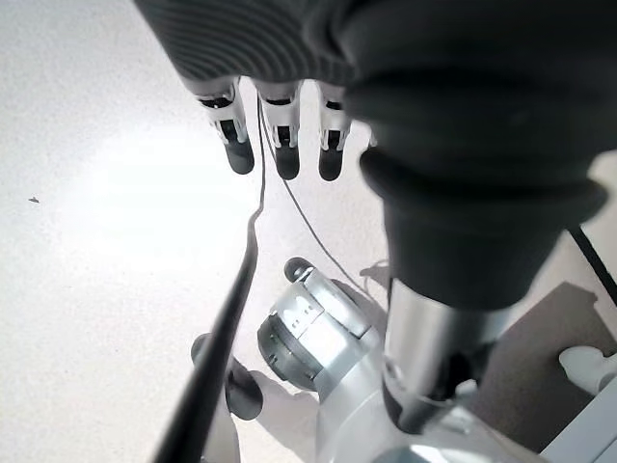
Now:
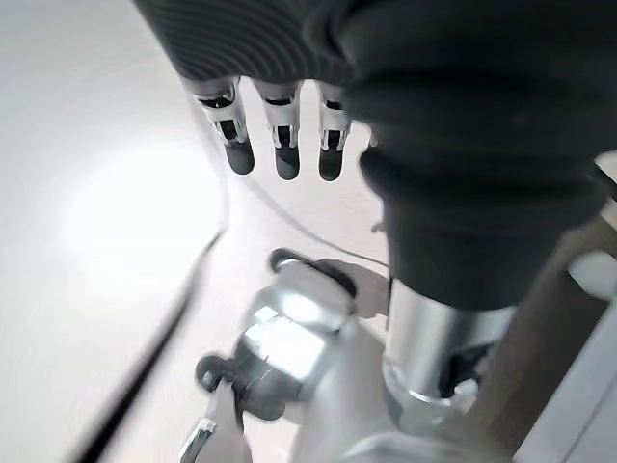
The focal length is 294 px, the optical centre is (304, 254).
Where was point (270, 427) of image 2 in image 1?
[238, 422]
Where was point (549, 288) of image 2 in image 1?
[536, 367]
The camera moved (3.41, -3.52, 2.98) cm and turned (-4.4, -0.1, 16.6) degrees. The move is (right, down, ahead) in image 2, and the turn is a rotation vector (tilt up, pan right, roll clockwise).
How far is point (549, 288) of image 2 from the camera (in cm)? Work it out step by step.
Same point in image 1: (536, 367)
Lens distortion: small
Without the rotation = (536, 367) rotated by (4.4, 0.1, -16.6) degrees = (552, 273)
Parallax in y = 273 - 288 = -15 px
Pixels from centre = 273 - 254 = 19 px
Depth = (focal length * move down - pixels from centre * move ahead) / parallax = (294 * (-3.52) - 19 * 2.98) / (-15) = (-1034.88 - 56.62) / (-15) = -1091.5 / (-15) = 72.8 cm
